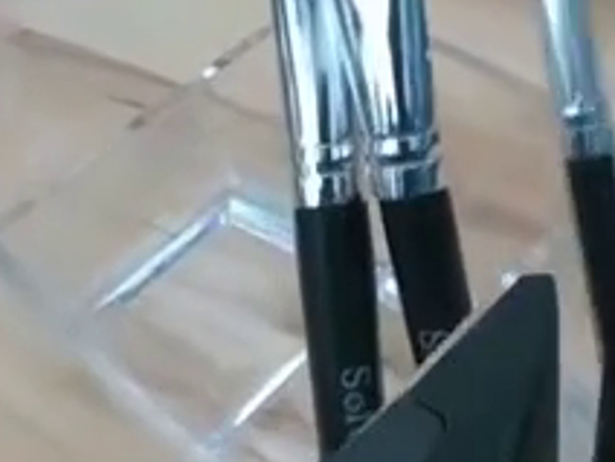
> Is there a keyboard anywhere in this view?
No, there is no keyboard in view.
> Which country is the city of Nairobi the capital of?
Nairobi is the capital of Kenya.
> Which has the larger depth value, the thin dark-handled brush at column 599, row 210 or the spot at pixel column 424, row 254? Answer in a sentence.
It would be the spot at pixel column 424, row 254.
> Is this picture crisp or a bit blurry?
A bit blurry
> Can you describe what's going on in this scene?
Several black-handled brushes with shiny silver metal collars are seen up close, two of them side by side and another off to the right. Behind them is a clear, see-through piece with a square outline over a light wood-look surface. A dark angular shape, probably part of the gripper, juts in from the bottom.
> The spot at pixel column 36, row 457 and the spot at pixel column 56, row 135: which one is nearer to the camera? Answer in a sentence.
The spot at pixel column 36, row 457 is closer to the camera.
